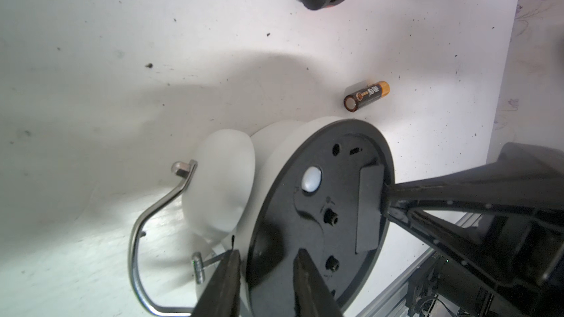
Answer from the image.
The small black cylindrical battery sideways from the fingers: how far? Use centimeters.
My estimate is 8.3cm to the right.
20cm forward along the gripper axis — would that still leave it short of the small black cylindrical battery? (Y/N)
N
